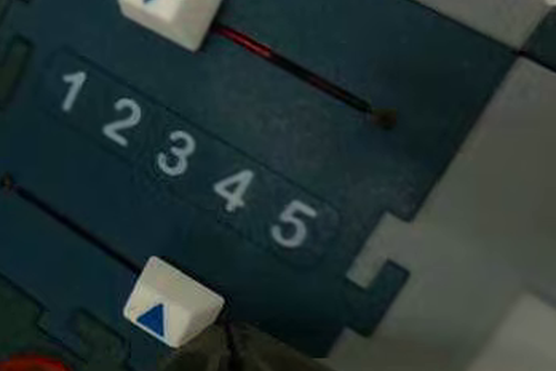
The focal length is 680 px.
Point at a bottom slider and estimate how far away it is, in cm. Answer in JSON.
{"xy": [174, 299], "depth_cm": 14.3}
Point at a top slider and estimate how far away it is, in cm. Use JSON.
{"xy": [171, 0], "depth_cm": 13.0}
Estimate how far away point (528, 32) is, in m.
0.123
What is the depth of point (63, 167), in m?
0.159
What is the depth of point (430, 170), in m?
0.132
